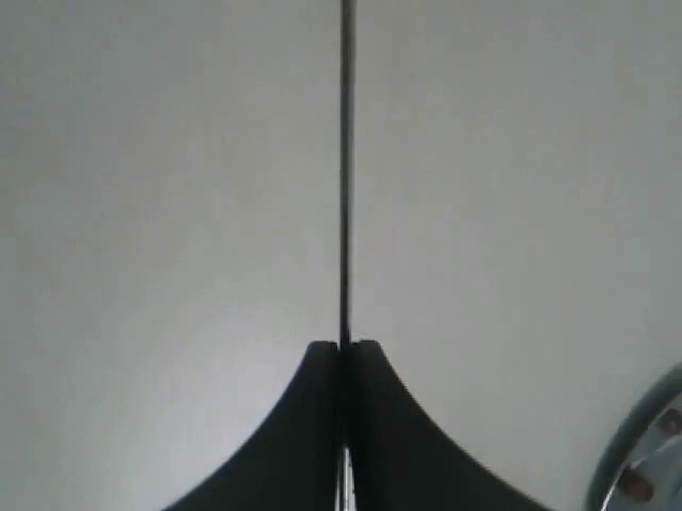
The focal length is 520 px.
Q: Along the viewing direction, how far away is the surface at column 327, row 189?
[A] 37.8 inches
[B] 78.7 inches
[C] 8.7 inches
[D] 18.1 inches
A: C
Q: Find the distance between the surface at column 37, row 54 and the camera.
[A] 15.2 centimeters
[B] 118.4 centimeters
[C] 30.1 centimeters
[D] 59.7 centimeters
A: A
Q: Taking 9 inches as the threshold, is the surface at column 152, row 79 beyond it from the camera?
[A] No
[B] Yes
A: A
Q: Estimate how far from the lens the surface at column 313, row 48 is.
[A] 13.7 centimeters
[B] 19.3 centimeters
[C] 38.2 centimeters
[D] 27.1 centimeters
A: B
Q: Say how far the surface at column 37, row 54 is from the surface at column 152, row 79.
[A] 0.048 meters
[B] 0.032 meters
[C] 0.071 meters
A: B
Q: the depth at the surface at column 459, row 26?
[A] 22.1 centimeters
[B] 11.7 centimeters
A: A
